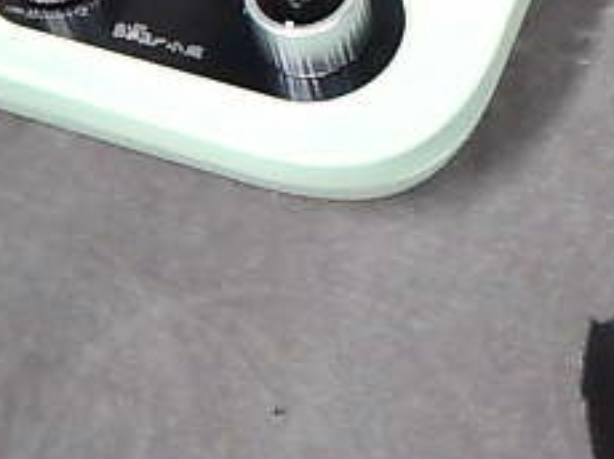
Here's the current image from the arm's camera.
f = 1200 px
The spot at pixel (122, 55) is 5.5 cm above the tabletop.
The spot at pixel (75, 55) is 5.5 cm above the tabletop.
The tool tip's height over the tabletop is 21.7 cm.
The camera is 33.4 cm above the tabletop.
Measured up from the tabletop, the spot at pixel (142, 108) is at 5.3 cm.
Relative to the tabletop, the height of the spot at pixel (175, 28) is 5.5 cm.
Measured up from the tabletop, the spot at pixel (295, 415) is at 0.0 cm.
